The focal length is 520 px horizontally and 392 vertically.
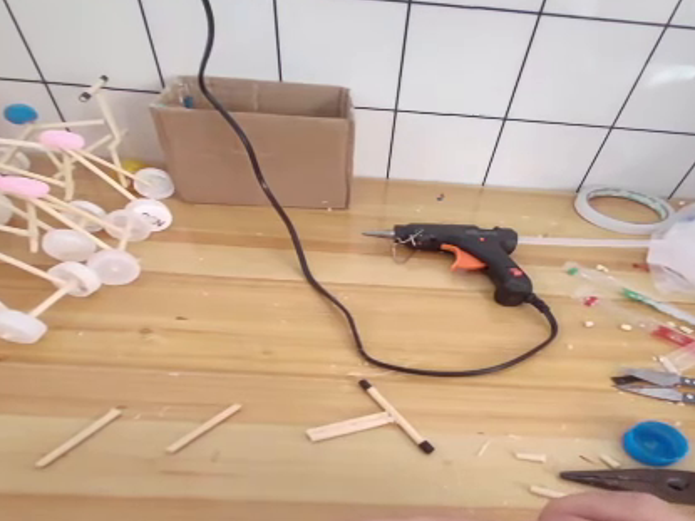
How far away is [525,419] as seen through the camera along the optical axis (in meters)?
0.283

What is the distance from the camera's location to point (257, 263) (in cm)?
41.5

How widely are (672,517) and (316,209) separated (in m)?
0.405

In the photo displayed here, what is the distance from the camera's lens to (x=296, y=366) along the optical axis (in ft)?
1.040

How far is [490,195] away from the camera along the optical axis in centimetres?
53.6

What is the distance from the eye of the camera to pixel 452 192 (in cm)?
53.5

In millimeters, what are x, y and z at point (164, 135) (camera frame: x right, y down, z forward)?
(-135, -118, 437)

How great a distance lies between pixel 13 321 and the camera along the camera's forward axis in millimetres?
323

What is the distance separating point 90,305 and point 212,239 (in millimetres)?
120

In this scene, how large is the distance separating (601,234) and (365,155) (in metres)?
0.244

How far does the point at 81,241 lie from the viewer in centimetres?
39.8

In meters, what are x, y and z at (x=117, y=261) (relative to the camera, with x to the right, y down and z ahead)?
(-0.155, 0.004, 0.378)

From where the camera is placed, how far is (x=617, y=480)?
0.778 ft

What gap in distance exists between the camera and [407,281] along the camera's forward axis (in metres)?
0.400

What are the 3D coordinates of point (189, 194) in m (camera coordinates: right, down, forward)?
(-0.131, -0.068, 0.475)
